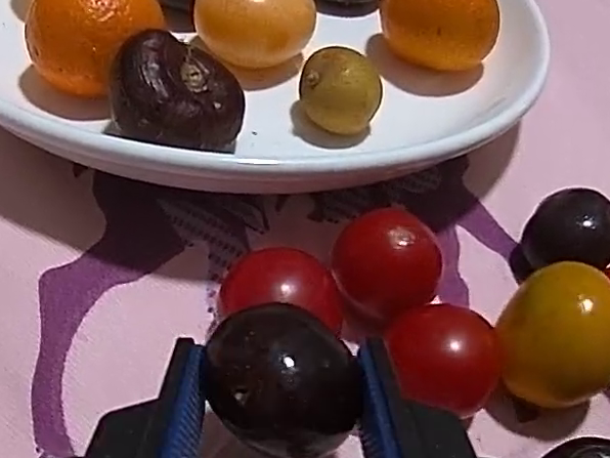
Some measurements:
**Question:** If a tool must reach the wrinkled dark fruit at pixel (277, 377) from the side not facing the red tomato at pixel (442, 349), is that right or left, from the camera's view?
**Answer:** left

**Question:** If you cut the photo vertically between the red tomato at pixel (442, 349) and the wrinkled dark fruit at pixel (277, 377), would the wrinkled dark fruit at pixel (277, 377) be on the right-hand piece?
**Answer:** no

